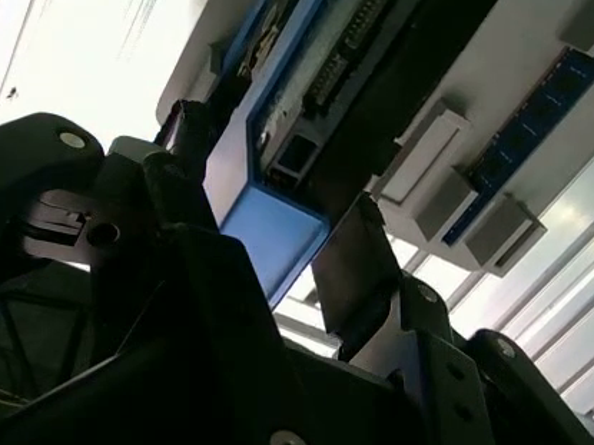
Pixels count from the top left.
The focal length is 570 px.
1. Depth of point [254, 336] from the viewer? In inches, please. Round it. Number only.
3
2. Do you think point [98, 105] or point [295, 63] is closer to the camera?
point [295, 63]
3. Give me the direct distance from point [295, 63] to point [66, 40]. In inches, please. Round it. Number only.
6
4. Which would the camera see as farther away: point [66, 40] or point [226, 291]?
point [66, 40]
5. For this image, determine the depth of point [264, 392]. In inches, please. Round it. Number only.
3
6. Any idea how far point [98, 105] is from point [179, 59]? In inches, please. Round it. Number only.
2
